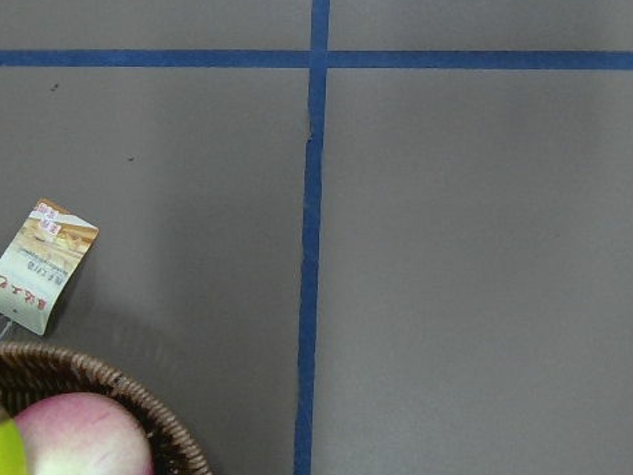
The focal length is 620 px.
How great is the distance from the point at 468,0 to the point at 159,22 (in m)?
0.18

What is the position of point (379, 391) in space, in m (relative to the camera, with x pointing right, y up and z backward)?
(0.036, -0.087, -0.350)

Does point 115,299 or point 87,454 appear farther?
point 115,299

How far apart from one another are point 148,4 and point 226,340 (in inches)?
8.03

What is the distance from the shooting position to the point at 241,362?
0.36m

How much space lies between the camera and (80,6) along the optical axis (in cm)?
37.3

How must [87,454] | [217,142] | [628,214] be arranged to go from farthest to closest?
[217,142] > [628,214] > [87,454]

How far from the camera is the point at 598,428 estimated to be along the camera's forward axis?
1.092 ft

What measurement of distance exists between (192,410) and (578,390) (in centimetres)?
21.8

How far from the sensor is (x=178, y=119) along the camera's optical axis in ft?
1.20

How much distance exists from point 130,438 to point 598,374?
249 mm

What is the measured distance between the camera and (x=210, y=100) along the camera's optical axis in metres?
0.36

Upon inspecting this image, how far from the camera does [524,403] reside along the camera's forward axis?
0.34 m

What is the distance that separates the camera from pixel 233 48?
0.36 m

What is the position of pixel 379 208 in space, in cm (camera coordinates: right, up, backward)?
(3.6, 1.6, -34.8)

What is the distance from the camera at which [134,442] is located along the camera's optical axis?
317 millimetres

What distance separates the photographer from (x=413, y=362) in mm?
347

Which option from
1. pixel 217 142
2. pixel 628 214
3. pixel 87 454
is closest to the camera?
pixel 87 454

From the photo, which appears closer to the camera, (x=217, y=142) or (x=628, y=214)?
(x=628, y=214)

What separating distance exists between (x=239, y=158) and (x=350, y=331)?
119 mm

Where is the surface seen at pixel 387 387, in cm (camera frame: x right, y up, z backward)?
(4.0, -8.5, -34.9)

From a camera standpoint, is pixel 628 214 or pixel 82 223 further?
pixel 82 223
